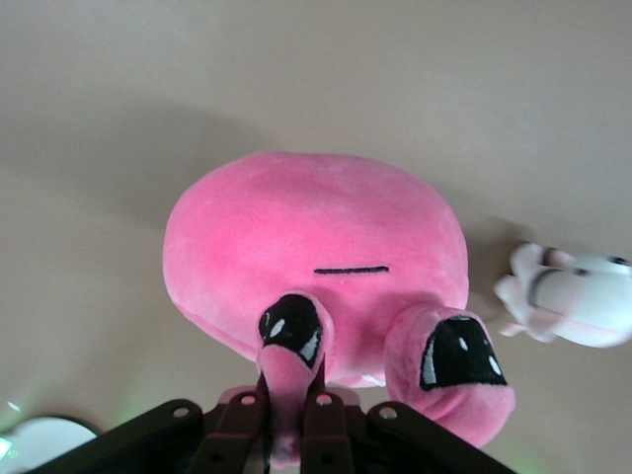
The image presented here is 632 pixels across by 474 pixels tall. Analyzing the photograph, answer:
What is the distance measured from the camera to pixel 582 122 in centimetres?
50.4

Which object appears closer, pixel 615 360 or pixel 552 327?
pixel 552 327

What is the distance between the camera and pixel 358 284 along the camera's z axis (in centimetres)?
18.1

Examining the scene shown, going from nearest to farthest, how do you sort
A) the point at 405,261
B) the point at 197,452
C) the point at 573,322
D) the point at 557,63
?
the point at 197,452, the point at 405,261, the point at 573,322, the point at 557,63

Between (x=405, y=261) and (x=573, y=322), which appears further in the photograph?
(x=573, y=322)

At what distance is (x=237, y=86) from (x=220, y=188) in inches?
11.65

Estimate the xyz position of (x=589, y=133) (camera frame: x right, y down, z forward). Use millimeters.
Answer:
(363, -145, 510)

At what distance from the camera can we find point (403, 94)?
1.550 ft

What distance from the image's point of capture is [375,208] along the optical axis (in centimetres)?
19.5

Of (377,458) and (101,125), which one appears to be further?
(101,125)

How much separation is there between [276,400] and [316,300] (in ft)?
0.163

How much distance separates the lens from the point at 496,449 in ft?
2.409

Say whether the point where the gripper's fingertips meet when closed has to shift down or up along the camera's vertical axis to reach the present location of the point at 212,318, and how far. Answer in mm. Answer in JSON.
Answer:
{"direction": "up", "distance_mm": 23}

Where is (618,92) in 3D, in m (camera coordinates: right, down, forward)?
(0.388, -0.193, 0.493)

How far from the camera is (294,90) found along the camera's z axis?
1.512 feet

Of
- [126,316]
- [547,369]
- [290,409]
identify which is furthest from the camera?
[547,369]

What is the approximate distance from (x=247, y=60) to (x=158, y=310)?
0.366 m

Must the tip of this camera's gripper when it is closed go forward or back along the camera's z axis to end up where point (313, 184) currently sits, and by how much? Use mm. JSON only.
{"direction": "forward", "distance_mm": 37}

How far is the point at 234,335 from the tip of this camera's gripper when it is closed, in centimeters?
4.5

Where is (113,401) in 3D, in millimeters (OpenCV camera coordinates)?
(-335, 260, 616)

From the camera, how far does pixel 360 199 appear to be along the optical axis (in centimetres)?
19.7

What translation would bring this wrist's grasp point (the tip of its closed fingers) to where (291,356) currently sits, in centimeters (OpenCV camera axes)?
(0.1, -2.2, -3.2)

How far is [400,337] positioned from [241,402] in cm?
7.7

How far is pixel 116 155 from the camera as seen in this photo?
1.548ft

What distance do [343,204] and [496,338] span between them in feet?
1.794

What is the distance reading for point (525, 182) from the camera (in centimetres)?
52.9

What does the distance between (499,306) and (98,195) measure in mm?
604
